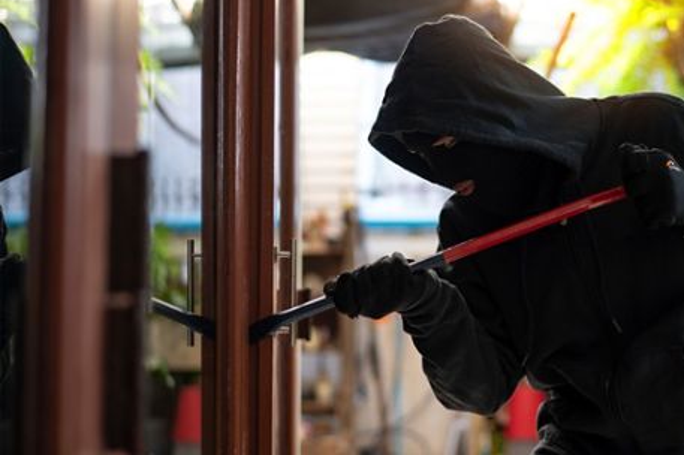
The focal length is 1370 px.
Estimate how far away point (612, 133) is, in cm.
245.3
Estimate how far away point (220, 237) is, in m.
2.35
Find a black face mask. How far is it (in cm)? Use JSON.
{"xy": [485, 171], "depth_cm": 240.8}
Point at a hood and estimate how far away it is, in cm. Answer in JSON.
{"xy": [478, 99], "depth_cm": 234.5}
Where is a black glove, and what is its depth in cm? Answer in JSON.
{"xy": [376, 288], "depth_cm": 220.0}
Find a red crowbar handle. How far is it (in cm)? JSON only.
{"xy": [446, 255], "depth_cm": 227.3}
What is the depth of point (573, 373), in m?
2.43
